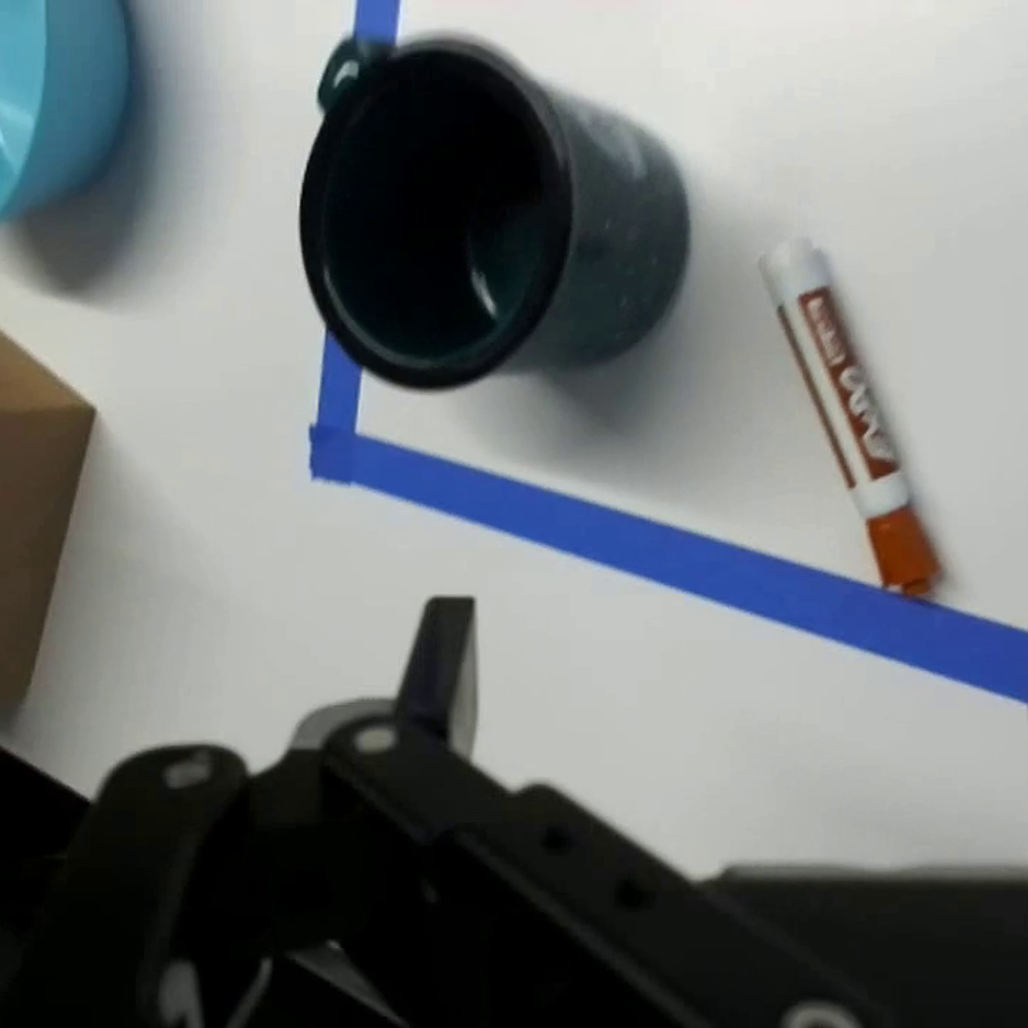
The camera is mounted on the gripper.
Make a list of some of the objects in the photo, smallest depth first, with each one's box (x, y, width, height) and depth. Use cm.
- orange dry-erase marker: [760, 238, 181, 359], 34.7 cm
- dark green mug: [300, 37, 390, 351], 39.3 cm

